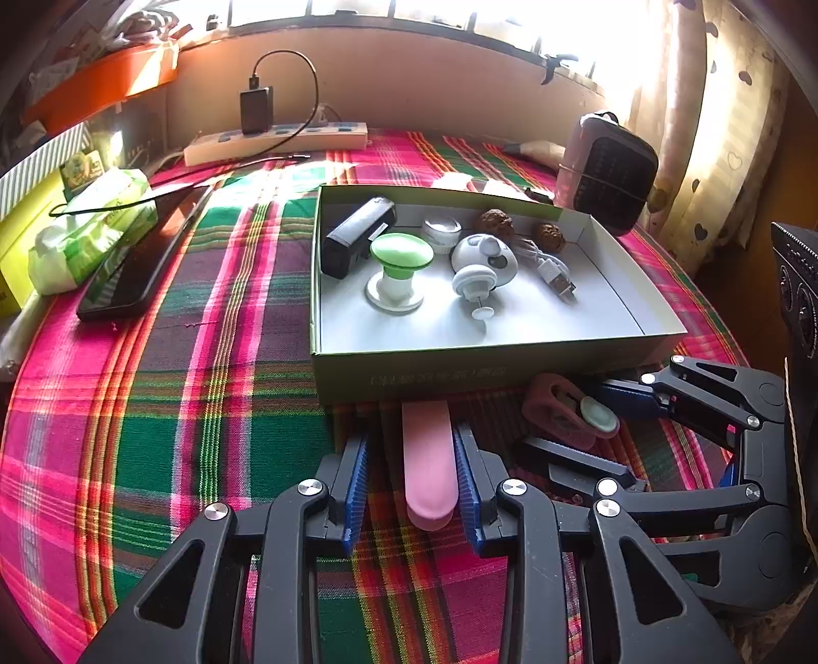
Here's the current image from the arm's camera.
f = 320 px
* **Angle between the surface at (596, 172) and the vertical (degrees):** 6
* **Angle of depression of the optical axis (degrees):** 49
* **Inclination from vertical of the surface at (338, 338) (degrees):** 87
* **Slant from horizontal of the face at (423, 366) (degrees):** 90
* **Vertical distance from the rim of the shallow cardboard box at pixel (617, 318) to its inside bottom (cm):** 3.6
